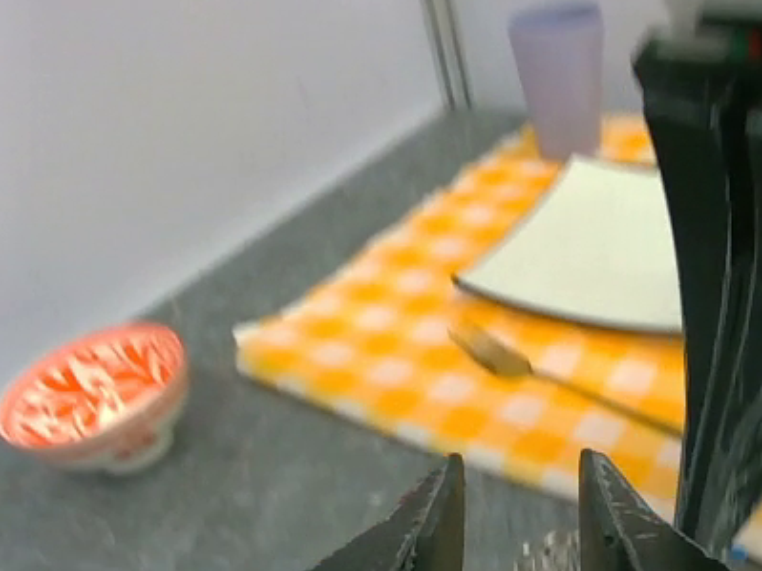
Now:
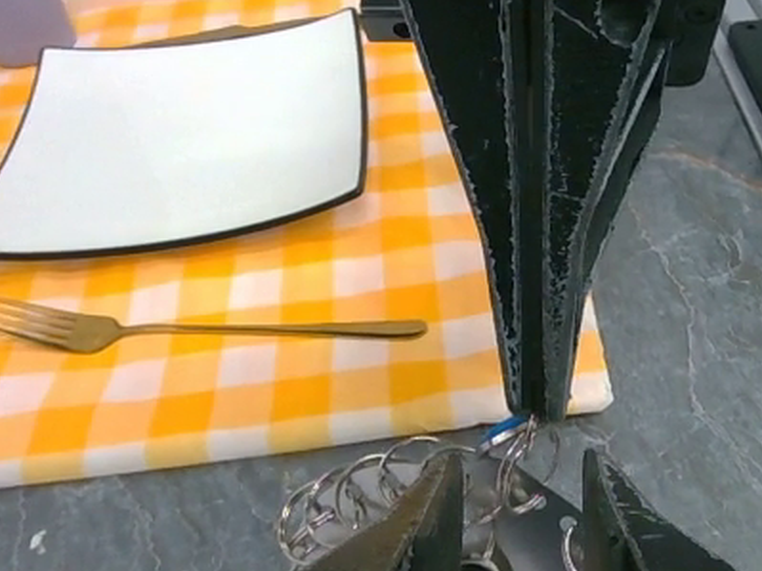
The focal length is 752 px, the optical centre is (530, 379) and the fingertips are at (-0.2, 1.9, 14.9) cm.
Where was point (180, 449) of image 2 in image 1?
[524, 470]
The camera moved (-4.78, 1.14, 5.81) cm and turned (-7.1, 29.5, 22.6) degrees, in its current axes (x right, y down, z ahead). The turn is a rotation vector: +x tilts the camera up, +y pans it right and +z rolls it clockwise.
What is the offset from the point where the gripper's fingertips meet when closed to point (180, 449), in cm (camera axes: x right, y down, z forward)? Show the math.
Same point in image 1: (524, 470)
Lens distortion: too large to triangulate
Estimated depth: about 31.5 cm
Right of the camera: about -14.8 cm
Down from the camera: about 3.0 cm
From the fingertips = (right, down, depth) - fingertips = (-14.8, 3.0, 31.5) - (-0.2, 1.9, 14.9) = (-14.6, 1.1, 16.6) cm
Between the fingers? no
